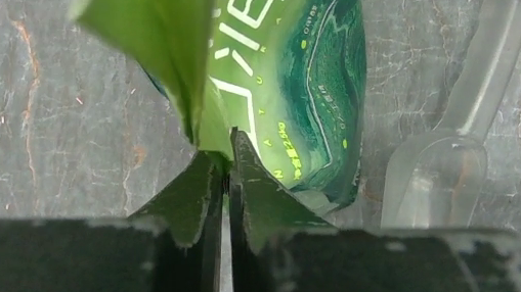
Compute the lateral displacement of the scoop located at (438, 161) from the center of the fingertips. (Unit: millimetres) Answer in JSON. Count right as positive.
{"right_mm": 147}
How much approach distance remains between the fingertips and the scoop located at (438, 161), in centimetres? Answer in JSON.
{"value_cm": 7.5}
